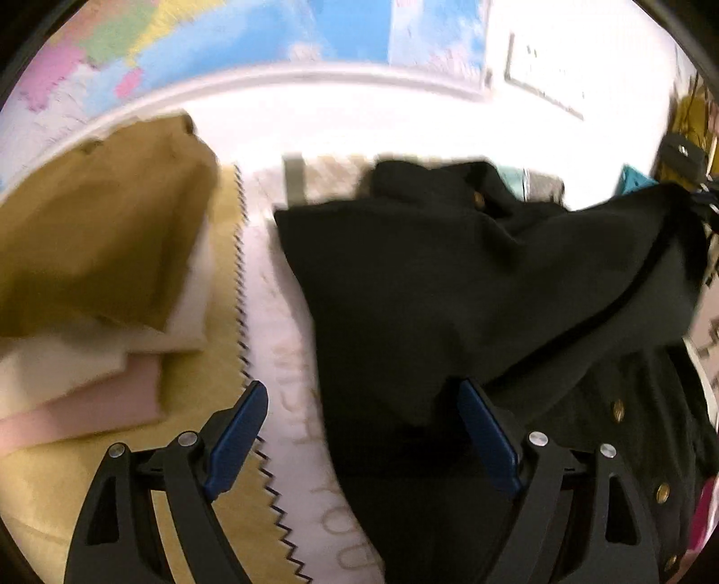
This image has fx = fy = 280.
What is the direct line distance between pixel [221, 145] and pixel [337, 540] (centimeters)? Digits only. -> 35.5
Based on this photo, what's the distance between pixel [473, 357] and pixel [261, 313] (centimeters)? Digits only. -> 13.6
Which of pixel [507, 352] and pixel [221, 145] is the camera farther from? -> pixel [221, 145]
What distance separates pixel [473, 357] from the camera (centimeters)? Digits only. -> 12.5
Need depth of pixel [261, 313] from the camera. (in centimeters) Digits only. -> 18.2
